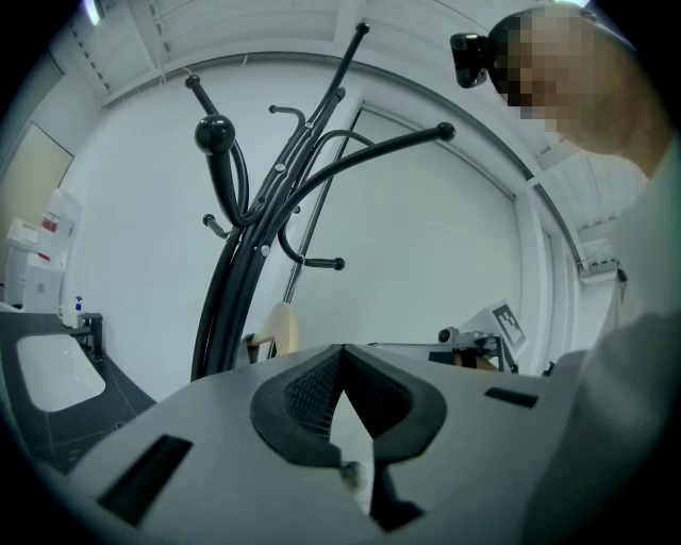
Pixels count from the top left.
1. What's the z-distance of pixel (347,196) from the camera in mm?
695 mm
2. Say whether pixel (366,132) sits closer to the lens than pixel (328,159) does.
no
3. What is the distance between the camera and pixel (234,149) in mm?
145 mm
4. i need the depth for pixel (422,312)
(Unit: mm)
674 mm
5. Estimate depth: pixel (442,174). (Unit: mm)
840 mm
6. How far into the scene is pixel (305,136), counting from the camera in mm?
187 mm
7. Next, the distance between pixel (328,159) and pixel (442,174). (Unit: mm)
785 mm
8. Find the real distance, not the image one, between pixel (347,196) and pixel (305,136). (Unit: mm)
535 mm
